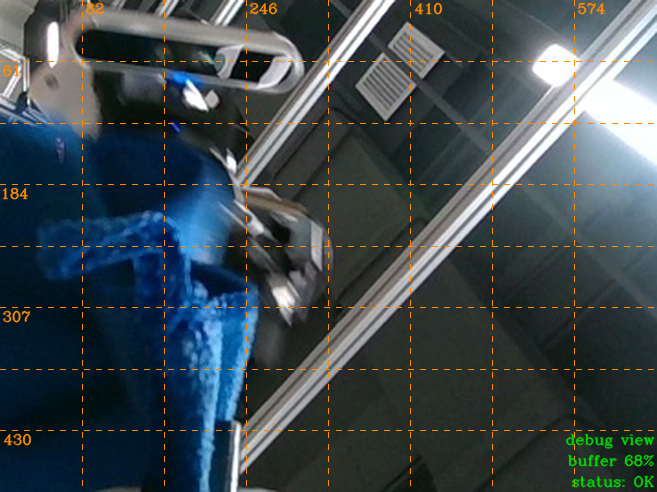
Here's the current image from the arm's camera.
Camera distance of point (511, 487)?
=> Approx. 244.9 cm.
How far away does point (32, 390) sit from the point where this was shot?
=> Approx. 14.8 cm.
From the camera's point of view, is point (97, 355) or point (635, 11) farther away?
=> Point (635, 11).
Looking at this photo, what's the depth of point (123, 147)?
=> Approx. 16.3 cm.
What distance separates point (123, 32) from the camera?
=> Approx. 28.4 cm.
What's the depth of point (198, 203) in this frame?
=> Approx. 16.9 cm.
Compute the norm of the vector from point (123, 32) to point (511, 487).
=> Approx. 243.5 cm.
